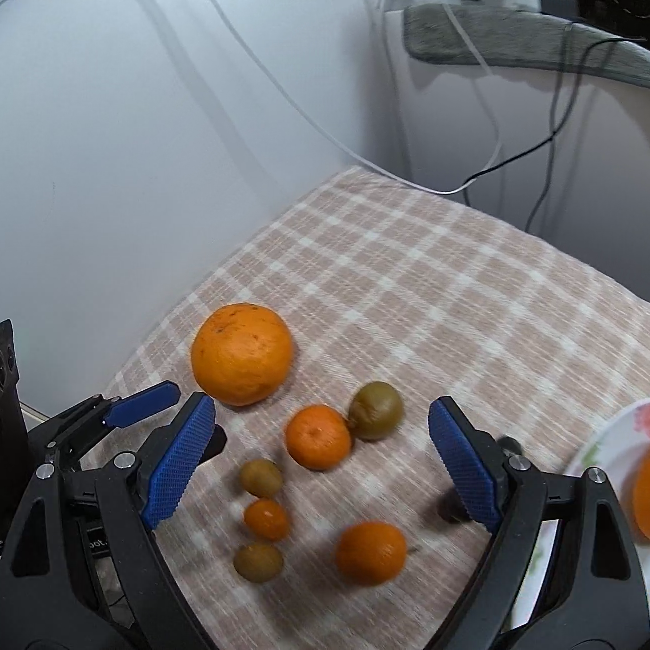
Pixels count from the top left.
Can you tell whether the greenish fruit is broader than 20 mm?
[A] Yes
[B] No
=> A
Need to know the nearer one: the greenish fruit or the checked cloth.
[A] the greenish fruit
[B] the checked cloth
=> A
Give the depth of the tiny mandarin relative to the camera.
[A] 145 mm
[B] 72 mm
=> A
